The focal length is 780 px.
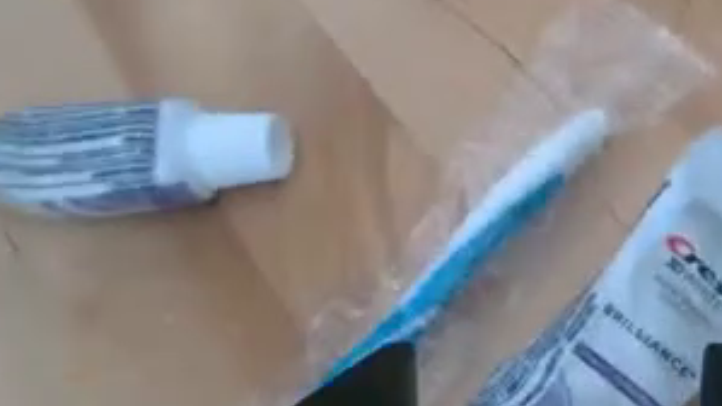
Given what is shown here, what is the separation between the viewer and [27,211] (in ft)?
0.668

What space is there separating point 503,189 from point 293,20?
8.1 centimetres

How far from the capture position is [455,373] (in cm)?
15.4

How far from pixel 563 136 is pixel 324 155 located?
58mm

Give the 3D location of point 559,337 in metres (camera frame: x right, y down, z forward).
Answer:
(0.035, 0.024, 0.133)

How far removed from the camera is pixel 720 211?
0.132m

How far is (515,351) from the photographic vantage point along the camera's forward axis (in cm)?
15.1

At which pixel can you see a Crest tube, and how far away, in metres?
(621,363), 0.124 metres

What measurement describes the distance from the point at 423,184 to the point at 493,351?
4.2cm

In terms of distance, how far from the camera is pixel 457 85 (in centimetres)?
18.3

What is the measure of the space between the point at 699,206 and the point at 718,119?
31 mm

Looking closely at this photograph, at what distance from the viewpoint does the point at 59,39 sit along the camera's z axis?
0.244m

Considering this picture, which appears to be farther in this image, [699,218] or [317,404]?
[699,218]

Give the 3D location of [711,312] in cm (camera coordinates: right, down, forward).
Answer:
(6.1, 1.9, 12.7)

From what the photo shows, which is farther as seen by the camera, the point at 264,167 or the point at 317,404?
the point at 264,167

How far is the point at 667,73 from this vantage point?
0.162 m

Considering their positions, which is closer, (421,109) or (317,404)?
(317,404)

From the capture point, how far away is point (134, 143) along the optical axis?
189 millimetres
